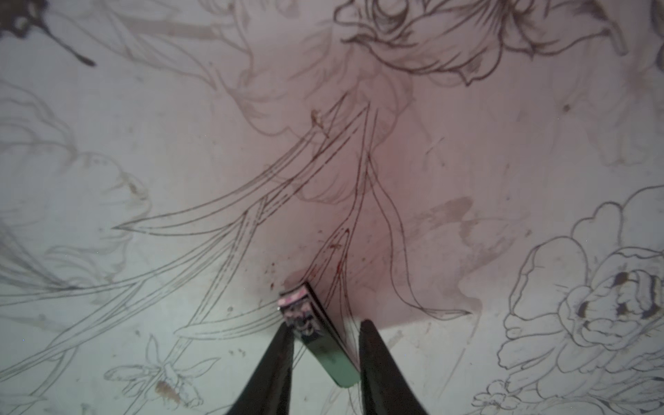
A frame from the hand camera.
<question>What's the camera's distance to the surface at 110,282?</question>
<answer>3.4 in</answer>
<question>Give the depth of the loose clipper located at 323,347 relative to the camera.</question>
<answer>3.5 in</answer>
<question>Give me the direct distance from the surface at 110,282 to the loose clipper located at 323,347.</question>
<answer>3.2 in</answer>
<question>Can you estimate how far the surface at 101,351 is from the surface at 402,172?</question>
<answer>5.4 in</answer>
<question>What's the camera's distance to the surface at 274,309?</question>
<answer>3.7 in</answer>
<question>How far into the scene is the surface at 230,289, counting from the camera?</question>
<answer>3.6 in</answer>
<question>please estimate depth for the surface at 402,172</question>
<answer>3.3 in</answer>
